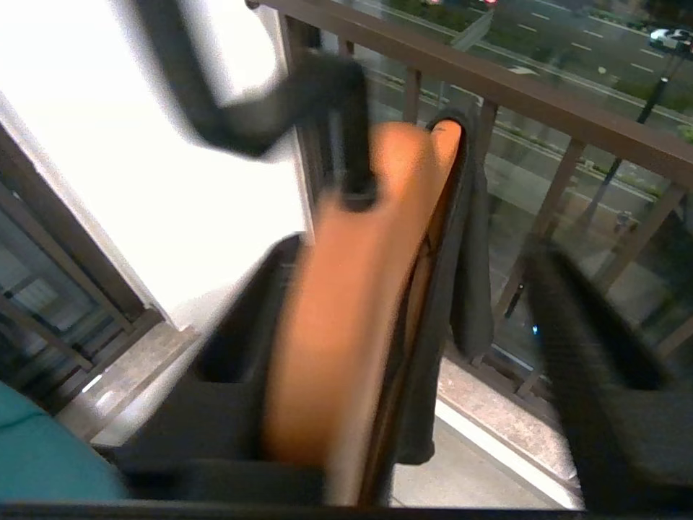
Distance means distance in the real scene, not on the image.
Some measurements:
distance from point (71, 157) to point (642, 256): 3 feet
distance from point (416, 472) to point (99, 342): 3 feet
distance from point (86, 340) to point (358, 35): 4 feet
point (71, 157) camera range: 3 feet
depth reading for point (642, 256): 2 feet
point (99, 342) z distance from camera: 4 feet
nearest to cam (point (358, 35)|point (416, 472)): point (358, 35)
